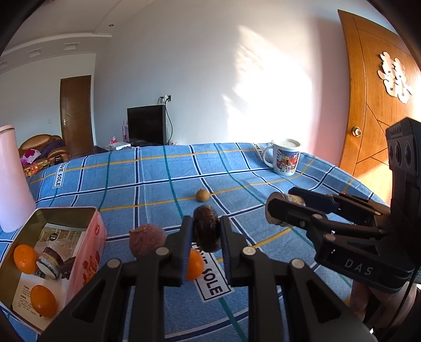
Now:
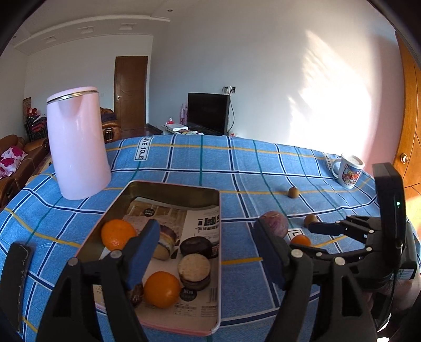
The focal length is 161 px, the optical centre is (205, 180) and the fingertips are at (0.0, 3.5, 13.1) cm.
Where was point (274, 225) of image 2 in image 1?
[140, 241]
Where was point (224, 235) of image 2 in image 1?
[107, 254]
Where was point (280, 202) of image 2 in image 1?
[182, 210]
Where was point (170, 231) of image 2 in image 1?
[53, 253]
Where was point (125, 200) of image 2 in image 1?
[37, 228]
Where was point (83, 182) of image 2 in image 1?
[11, 215]
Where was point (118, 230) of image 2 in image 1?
[22, 254]
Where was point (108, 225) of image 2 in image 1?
[16, 250]
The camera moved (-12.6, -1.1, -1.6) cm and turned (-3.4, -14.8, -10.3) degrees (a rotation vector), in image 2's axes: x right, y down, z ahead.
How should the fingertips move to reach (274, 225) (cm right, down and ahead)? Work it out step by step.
Match in image 1: (140, 241)
Lens distortion: too large to triangulate
Estimated depth ≈ 18.8 cm
Right of the camera ≈ 8.8 cm
Down from the camera ≈ 5.8 cm
Offset = (right, down, depth) - fingertips = (8.8, 5.8, 18.8) - (0.0, 3.5, 13.1) = (8.8, 2.3, 5.7) cm
Between the fingers? no
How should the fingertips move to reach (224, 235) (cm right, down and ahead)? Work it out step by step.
Match in image 1: (107, 254)
Lens distortion: too large to triangulate
Estimated depth ≈ 22.4 cm
Right of the camera ≈ 2.6 cm
Down from the camera ≈ 8.1 cm
Offset = (right, down, depth) - fingertips = (2.6, 8.1, 22.4) - (0.0, 3.5, 13.1) = (2.6, 4.6, 9.3) cm
Between the fingers? no
